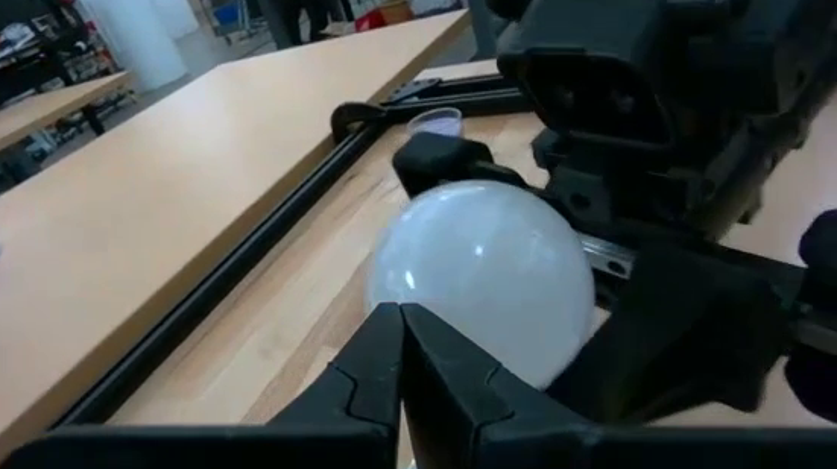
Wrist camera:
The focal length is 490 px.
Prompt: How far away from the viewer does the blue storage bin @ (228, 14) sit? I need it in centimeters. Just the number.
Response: 528.5

